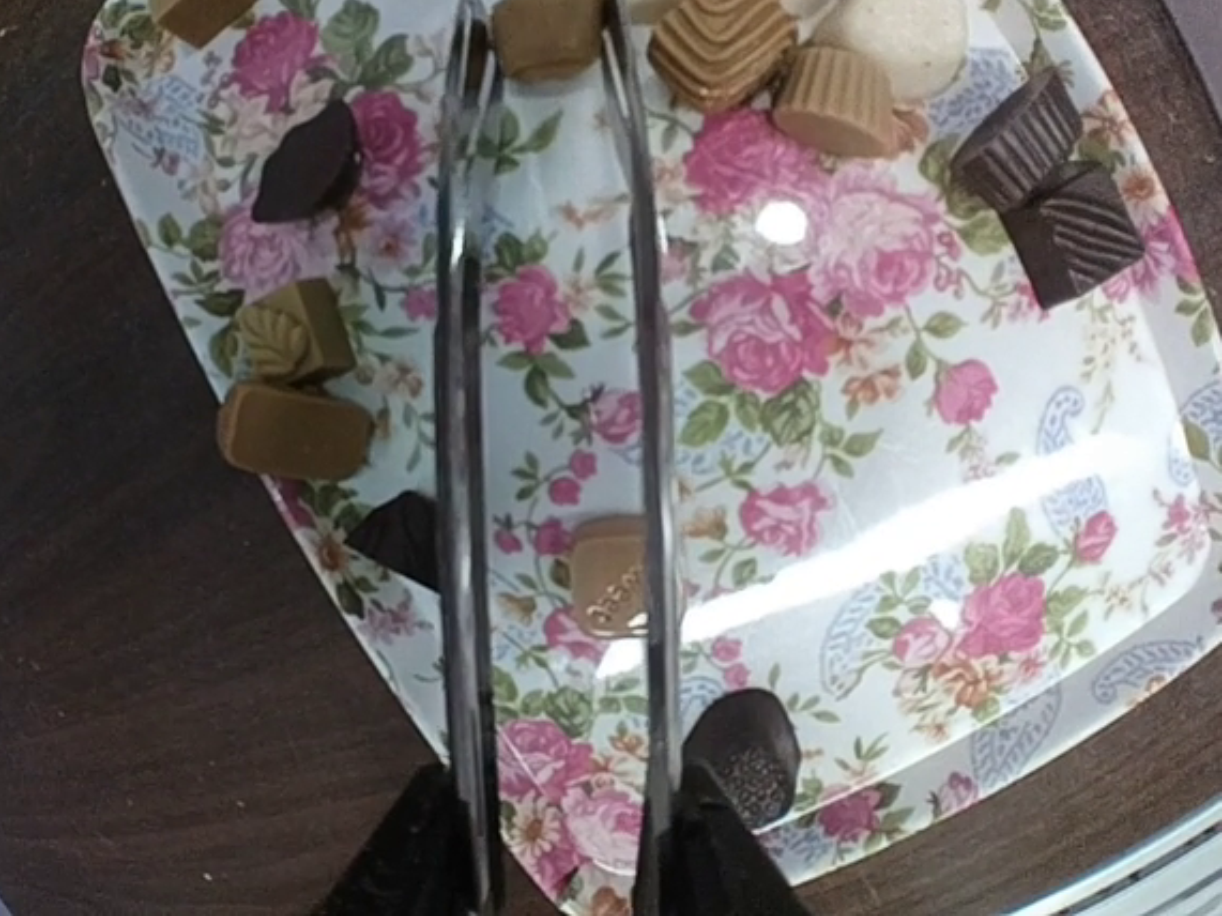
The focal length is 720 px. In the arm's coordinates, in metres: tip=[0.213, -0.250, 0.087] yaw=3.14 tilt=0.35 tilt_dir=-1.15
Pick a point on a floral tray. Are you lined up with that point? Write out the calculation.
Floral tray: at (859, 446)
Going straight down, the gripper lands at: (605, 633)
Gap right in the picture ≈ 0.055 m
Gap up in the picture ≈ 0.041 m
Picture right, in the arm's axes = (cos(yaw), sin(yaw)) = (cos(3.14), sin(3.14)) = (-1.000, 0.002)
Picture up, in the arm's axes = (-sin(yaw), cos(yaw)) = (-0.002, -1.000)
Move = gap right × picture right + gap up × picture up = 0.055 × (-1.000, 0.002) + 0.041 × (-0.002, -1.000) = (-0.055, -0.041) m
New position = tip + move = (0.213, -0.250) + (-0.055, -0.041) = (0.158, -0.291) m
Length of the move = √((-0.055)² + (-0.041)²) = 0.069 m
Lined up (within 0.02 m)? 0.069 ≥ 0.02, so no
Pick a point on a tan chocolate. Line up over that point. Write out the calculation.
Tan chocolate: at (542, 28)
Going straight down, the gripper lands at: (605, 633)
Gap right in the picture ≈ -0.012 m
Gap up in the picture ≈ 0.127 m
Picture right, in the arm's axes = (cos(yaw), sin(yaw)) = (cos(3.14), sin(3.14)) = (-1.000, 0.002)
Picture up, in the arm's axes = (-sin(yaw), cos(yaw)) = (-0.002, -1.000)
Move = gap right × picture right + gap up × picture up = -0.012 × (-1.000, 0.002) + 0.127 × (-0.002, -1.000) = (0.012, -0.127) m
New position = tip + move = (0.213, -0.250) + (0.012, -0.127) = (0.225, -0.377) m
Length of the move = √(0.012² + (-0.127)²) = 0.128 m
Lined up to begin with (within 0.02 m)? 0.128 ≥ 0.02, so no
